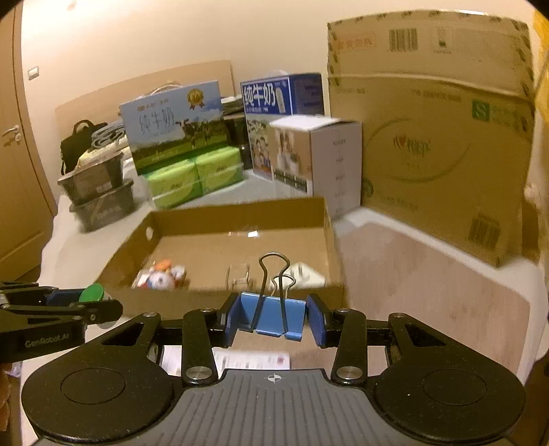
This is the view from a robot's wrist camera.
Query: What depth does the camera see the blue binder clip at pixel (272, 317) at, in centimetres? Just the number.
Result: 12.5
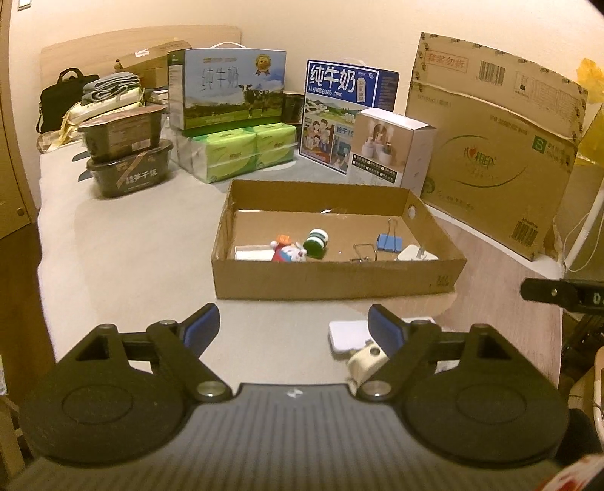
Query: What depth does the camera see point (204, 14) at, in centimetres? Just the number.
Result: 128.1
